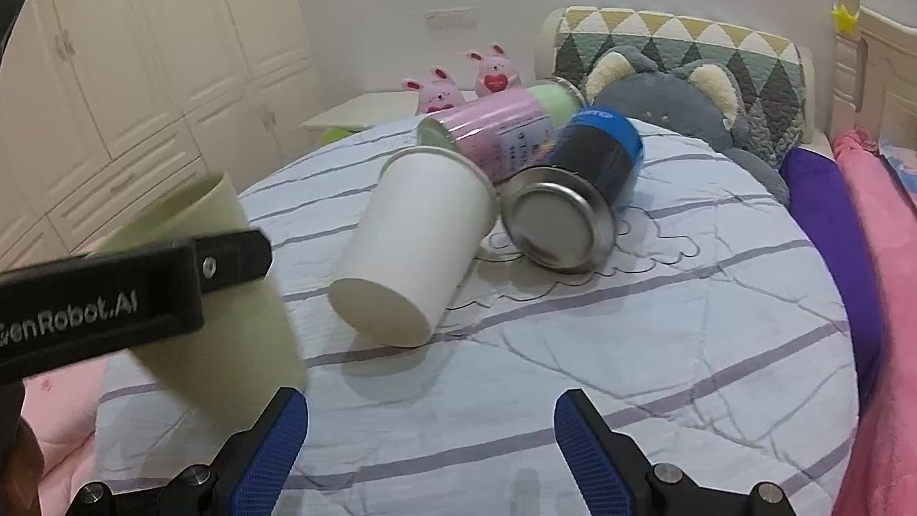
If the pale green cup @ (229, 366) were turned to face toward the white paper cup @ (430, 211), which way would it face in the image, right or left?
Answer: Right.
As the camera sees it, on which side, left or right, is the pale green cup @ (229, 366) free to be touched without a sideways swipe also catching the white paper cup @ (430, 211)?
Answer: Left.
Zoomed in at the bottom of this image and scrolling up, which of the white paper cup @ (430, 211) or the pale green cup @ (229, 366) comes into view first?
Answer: The pale green cup.
